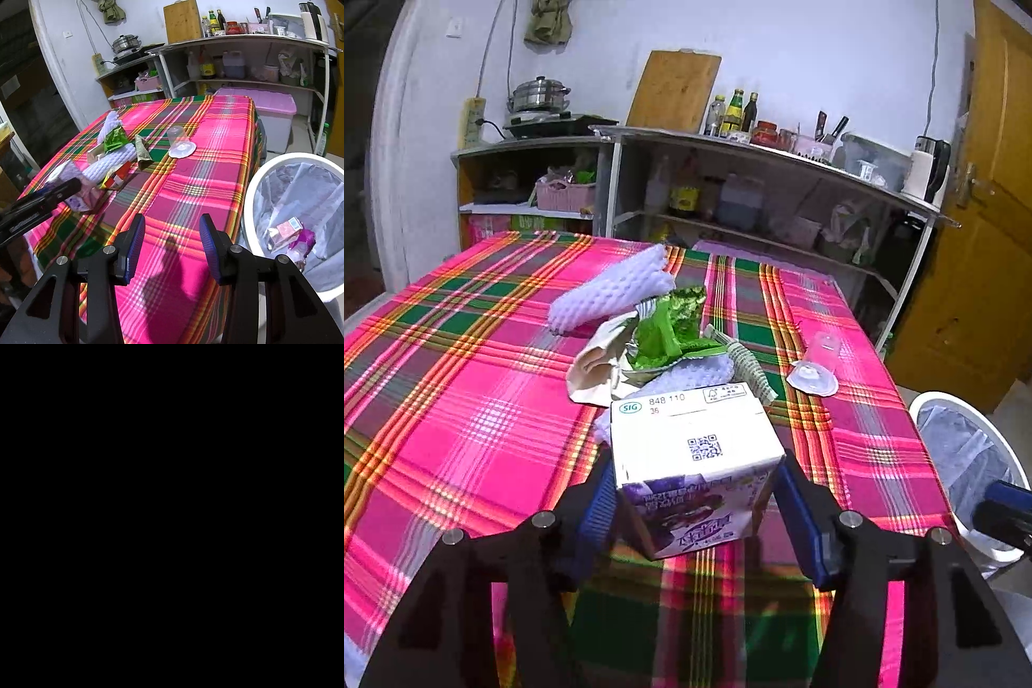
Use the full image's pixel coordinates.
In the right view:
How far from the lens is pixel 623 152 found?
91.6 cm

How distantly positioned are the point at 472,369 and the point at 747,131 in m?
1.282

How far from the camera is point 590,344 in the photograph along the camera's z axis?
7.73 inches

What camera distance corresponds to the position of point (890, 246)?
1.108m

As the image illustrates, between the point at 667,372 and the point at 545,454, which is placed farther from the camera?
the point at 667,372

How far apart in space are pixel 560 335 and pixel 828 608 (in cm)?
27.5

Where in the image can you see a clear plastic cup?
[819,366]

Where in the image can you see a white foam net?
(612, 291)

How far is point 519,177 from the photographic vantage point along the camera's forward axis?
3.483ft

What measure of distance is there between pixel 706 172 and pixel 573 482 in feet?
4.118

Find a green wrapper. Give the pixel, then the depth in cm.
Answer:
(671, 328), 20.5 cm

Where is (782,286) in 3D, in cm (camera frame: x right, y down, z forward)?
(13.3, -8.3, 44.1)

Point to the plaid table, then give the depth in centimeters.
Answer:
(438, 402), 18.1 centimeters

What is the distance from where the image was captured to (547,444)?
17.5 centimetres

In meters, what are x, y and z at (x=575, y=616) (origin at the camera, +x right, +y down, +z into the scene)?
(-0.050, 0.115, 0.097)

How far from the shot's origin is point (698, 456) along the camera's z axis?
0.292 feet

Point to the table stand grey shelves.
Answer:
(755,159)

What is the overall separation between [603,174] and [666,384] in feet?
3.112

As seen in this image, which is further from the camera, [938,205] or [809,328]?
[938,205]

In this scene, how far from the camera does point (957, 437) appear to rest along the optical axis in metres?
0.328

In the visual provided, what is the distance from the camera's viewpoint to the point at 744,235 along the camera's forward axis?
3.872 ft

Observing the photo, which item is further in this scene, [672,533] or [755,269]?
[755,269]

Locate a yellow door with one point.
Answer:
(1020,212)
